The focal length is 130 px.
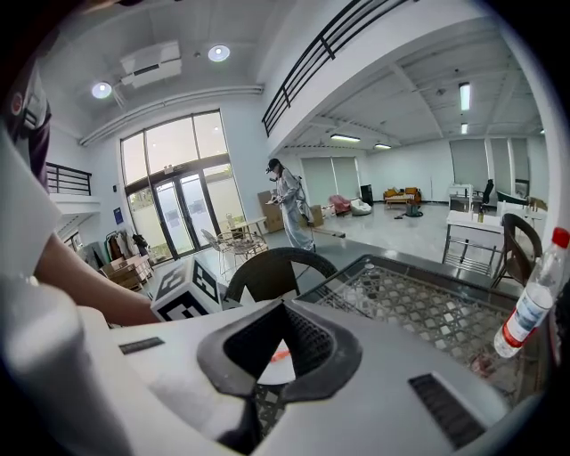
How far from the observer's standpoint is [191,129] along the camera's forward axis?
9.357ft

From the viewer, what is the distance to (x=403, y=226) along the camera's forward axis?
8.564 ft

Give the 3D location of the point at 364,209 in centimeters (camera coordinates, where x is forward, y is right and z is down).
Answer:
(439.6, 290.0, -84.0)

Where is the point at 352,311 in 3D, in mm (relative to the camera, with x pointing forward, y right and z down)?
(288, 170, 196)

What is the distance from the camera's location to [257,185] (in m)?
3.792

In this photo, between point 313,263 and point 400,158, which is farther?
point 400,158

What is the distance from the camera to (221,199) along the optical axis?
3638 millimetres

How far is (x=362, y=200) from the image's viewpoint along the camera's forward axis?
5633mm

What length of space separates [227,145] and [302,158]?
7.972 feet

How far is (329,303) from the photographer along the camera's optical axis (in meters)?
0.334

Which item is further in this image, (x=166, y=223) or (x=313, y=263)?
(x=166, y=223)

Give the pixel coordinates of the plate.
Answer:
(271, 372)

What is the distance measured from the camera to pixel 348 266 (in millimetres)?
441

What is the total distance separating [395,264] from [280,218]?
377.6cm

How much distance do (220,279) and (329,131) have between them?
427.7cm

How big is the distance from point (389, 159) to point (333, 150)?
8.225ft

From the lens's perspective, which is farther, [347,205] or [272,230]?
[347,205]

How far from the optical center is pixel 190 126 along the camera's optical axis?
2.813m
